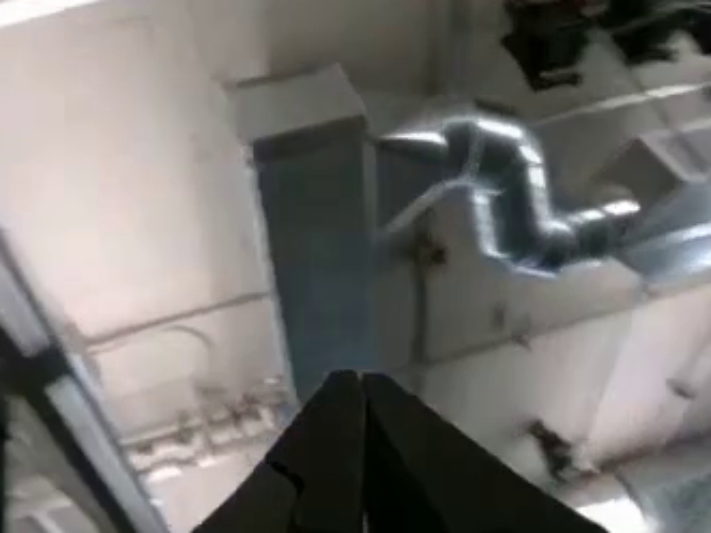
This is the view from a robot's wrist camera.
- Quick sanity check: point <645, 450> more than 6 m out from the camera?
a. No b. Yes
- a
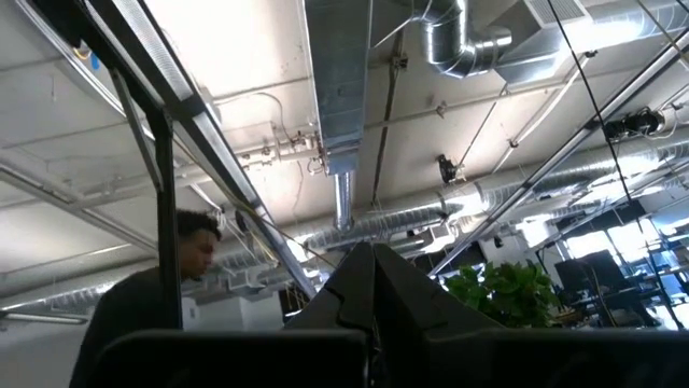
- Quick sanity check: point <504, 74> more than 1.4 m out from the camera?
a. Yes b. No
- a
